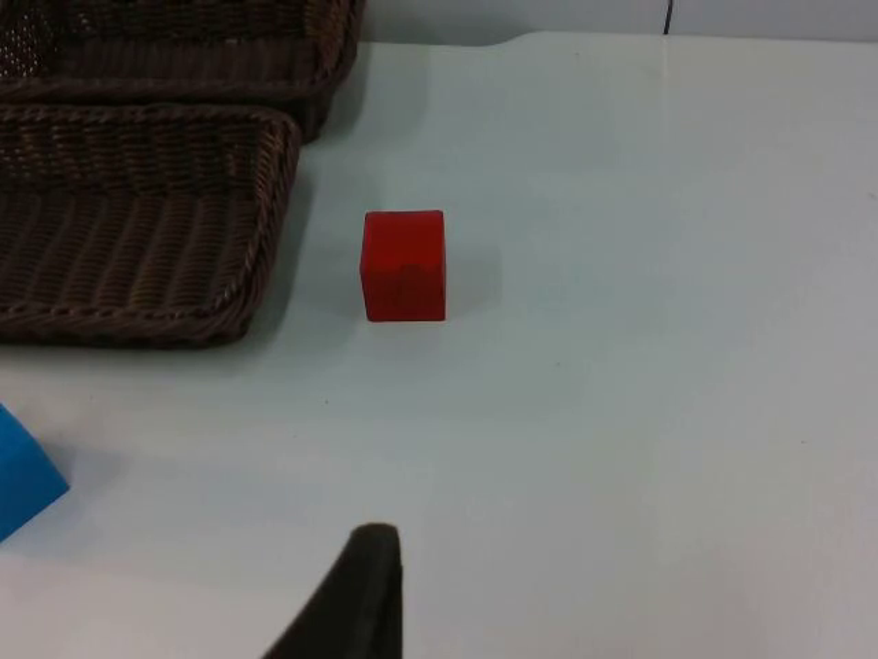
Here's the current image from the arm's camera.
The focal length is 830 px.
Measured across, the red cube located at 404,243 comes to 48 millimetres.
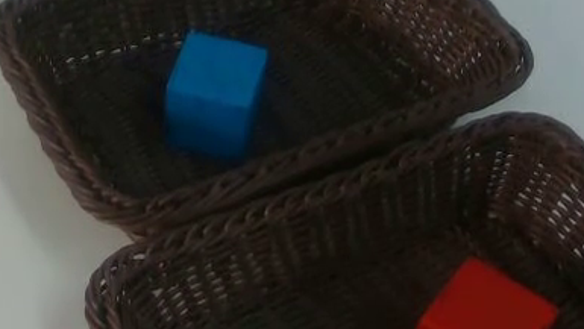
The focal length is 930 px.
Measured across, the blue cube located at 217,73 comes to 52 millimetres.
